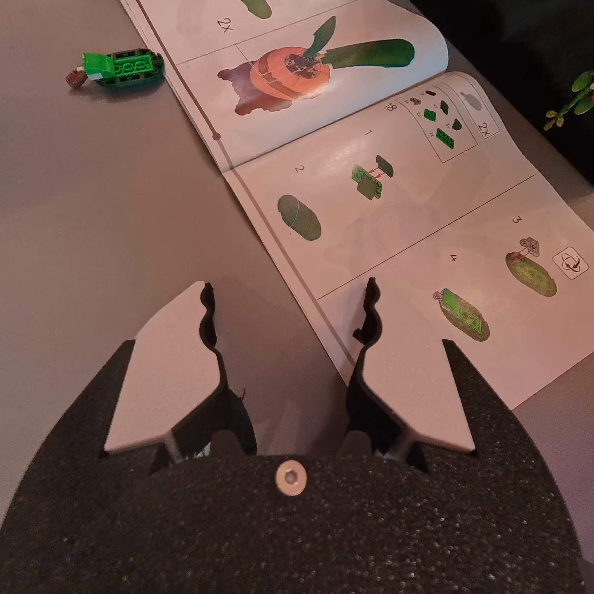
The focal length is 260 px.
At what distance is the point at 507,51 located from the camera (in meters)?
0.17

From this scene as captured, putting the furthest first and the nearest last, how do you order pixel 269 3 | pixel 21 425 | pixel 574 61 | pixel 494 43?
pixel 269 3
pixel 494 43
pixel 574 61
pixel 21 425

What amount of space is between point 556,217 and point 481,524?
194 mm

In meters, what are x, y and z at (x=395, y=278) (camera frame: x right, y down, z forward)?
(0.056, -0.010, 0.147)

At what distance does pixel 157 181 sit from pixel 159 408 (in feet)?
0.48

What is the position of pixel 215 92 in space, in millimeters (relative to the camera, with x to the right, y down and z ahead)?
(-54, -134, 170)

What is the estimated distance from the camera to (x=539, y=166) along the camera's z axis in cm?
17.1

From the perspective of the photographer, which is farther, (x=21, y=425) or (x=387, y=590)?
(x=21, y=425)

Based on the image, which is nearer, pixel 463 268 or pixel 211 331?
pixel 211 331

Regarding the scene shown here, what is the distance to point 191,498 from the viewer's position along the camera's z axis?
4.6 cm

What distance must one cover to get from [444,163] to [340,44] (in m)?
0.11

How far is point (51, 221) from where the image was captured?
150 mm

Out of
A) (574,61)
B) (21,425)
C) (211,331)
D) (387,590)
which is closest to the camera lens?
(387,590)

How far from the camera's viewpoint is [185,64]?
0.18 meters

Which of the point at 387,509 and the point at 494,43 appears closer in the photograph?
the point at 387,509

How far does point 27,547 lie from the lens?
42 millimetres

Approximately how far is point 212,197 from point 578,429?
232 millimetres

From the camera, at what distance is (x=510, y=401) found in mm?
132

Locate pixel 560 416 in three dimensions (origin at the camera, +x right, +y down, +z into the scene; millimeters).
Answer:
(133, 61, 131)

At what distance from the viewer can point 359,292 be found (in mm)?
145

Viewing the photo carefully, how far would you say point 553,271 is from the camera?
151 mm

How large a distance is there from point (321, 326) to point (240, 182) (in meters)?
0.10
